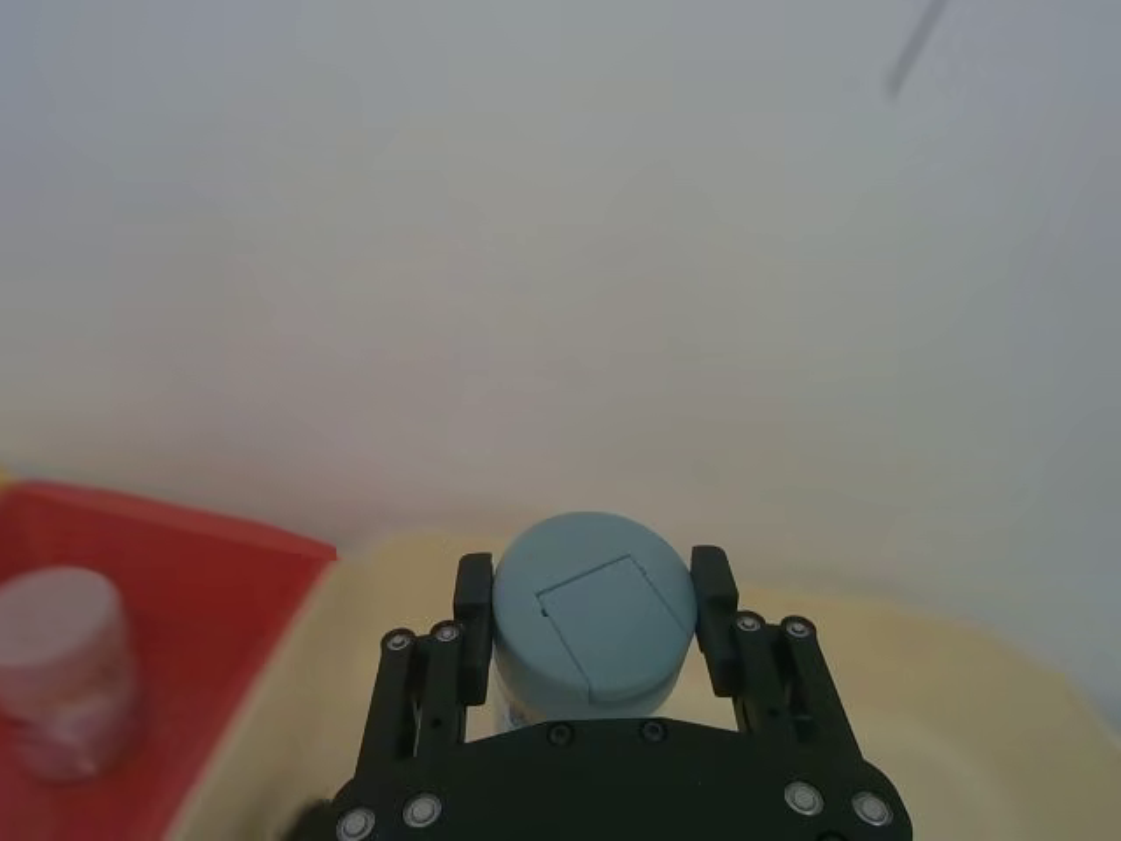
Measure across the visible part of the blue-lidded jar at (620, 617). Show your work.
Physical size ≈ 4.4 cm
Edge pixels: (496, 622), (694, 615)
Size in pixels = √((694 − 496)² + (622 − 615)²) = 198 px
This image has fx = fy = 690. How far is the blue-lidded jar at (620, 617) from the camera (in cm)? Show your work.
Distance from the camera = focal length × physical size ÷ size in pixels = 690 × 4.4 ÷ 198 = 15.3 cm
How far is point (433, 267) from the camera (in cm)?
34.0
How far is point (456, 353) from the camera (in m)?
0.362
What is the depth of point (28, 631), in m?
0.275
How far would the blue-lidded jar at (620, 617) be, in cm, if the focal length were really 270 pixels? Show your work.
Distance from the camera = focal length × physical size ÷ size in pixels = 270 × 4.4 ÷ 198 = 6.0 cm
